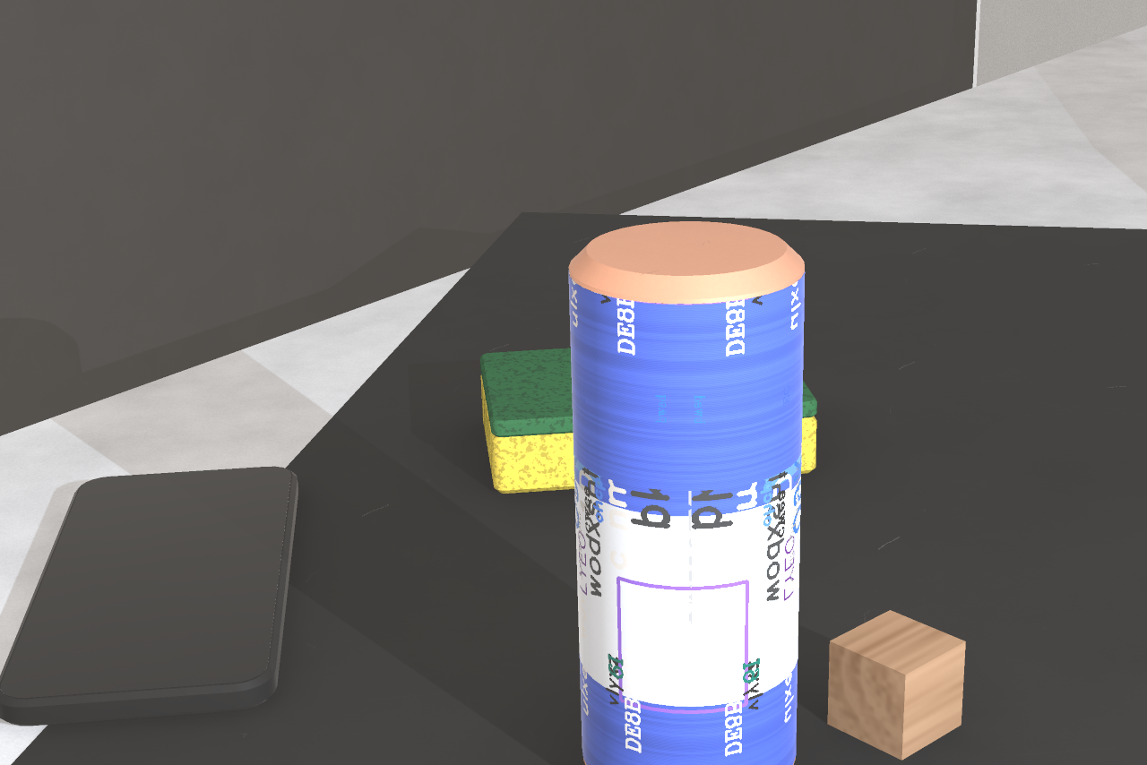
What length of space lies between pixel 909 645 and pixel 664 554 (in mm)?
88

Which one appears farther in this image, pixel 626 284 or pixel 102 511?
pixel 102 511

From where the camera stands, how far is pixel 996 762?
1.452 feet

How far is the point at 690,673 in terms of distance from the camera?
16.01 inches

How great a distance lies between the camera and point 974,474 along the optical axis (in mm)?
613

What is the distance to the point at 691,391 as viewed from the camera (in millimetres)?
383

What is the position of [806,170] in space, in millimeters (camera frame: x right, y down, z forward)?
(136, -124, 1040)

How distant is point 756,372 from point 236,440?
32.2 centimetres

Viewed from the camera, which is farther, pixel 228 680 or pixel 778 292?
pixel 228 680

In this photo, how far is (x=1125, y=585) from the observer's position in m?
0.531

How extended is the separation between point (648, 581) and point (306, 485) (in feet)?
0.802

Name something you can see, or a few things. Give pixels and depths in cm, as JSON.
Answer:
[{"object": "phone", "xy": [158, 599], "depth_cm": 52.1}, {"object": "block", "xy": [896, 683], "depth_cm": 43.9}]

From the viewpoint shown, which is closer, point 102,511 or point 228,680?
point 228,680

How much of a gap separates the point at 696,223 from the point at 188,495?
246mm

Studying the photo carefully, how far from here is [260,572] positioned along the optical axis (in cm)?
53.6

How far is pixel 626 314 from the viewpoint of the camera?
38.2 centimetres

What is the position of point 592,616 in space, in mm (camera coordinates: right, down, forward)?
(5, 55, 417)

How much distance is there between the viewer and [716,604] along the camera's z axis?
40.1 cm
